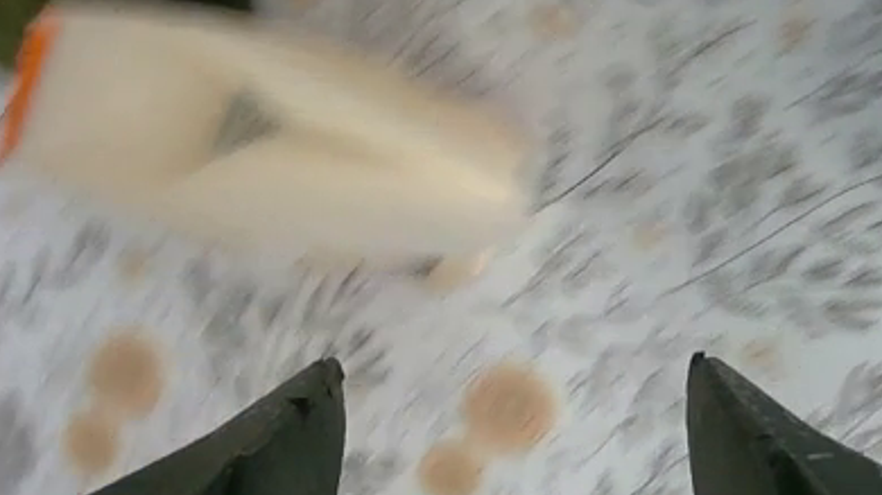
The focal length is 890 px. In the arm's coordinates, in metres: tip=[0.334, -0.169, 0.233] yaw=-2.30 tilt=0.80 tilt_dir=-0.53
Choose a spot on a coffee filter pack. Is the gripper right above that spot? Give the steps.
Coffee filter pack: at (265, 132)
Where the gripper would land: (629, 262)
Offset right in the image ≈ -0.108 m
Offset up in the image ≈ 0.050 m
Image right, in the arm's axes = (cos(yaw), sin(yaw)) = (cos(-2.30), sin(-2.30)) = (-0.666, -0.746)
Image up, in the arm's axes = (-sin(yaw), cos(yaw)) = (0.746, -0.666)
Move = offset right × image right + offset up × image up = -0.108 × (-0.666, -0.746) + 0.050 × (0.746, -0.666) = (0.109, 0.047) m
Goal = tip + move = (0.334, -0.169) + (0.109, 0.047) = (0.443, -0.122) m
Length of the move = √(0.109² + 0.047²) = 0.119 m
Lined up (within 0.02 m)? 0.119 ≥ 0.02, so no
